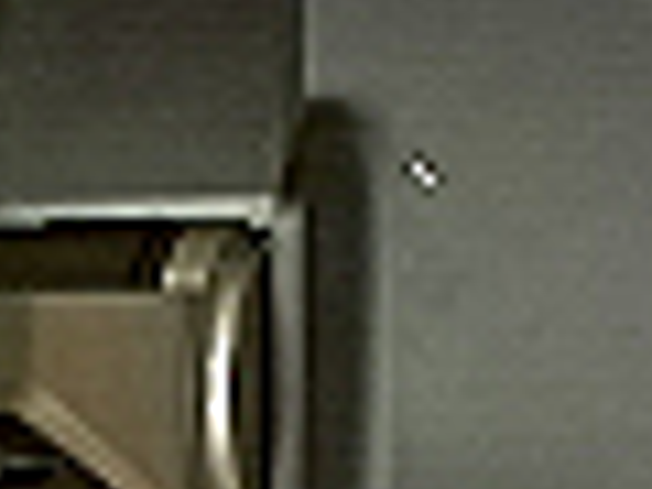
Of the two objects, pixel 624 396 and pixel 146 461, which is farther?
pixel 624 396

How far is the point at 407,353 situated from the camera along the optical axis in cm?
38.5

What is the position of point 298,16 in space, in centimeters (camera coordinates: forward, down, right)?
(44.3, -10.0, -1.3)

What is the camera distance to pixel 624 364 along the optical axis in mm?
373

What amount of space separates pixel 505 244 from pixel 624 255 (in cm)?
4.3

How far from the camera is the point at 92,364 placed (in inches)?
10.25

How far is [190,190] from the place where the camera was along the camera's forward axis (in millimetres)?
439

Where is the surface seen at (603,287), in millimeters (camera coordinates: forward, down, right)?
(381, 17, 102)

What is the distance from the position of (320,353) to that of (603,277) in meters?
0.109

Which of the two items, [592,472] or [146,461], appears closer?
[146,461]

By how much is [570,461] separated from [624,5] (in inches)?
6.90

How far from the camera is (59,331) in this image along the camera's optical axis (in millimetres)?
246

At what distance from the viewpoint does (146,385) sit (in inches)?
11.34

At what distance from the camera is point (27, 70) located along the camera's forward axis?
0.478 meters

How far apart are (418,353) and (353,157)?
0.084 meters

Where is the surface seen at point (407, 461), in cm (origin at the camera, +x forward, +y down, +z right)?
(37.4, 8.3, 3.0)

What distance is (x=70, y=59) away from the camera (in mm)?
474

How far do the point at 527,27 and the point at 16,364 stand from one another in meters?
0.262

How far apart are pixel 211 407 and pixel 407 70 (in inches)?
6.73

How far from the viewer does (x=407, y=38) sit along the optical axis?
414 mm
